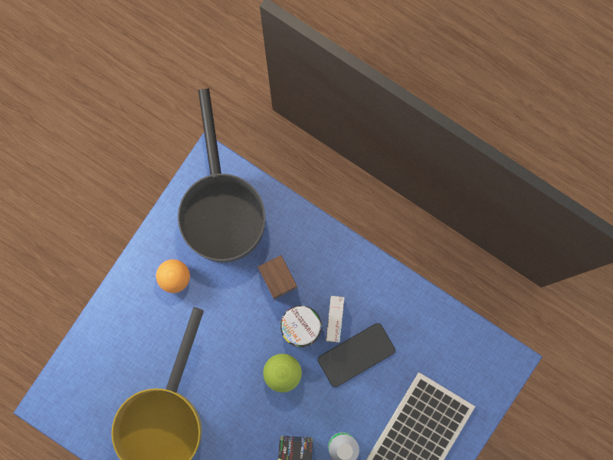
Prompt: Is point x=365, y=344 more distant from the camera than 20ft? Yes or no?
Response: No.

Prompt: Using depth, how far is the pot @ x=220, y=205 from the ball @ x=172, y=276?
Response: 0.6ft.

Prompt: 7ft — is the ball @ x=172, y=276 closer than that to the camera? Yes or no?
Response: No.

Prompt: What is the direct line distance between point x=365, y=344 and point x=609, y=168?
Response: 4.0ft.

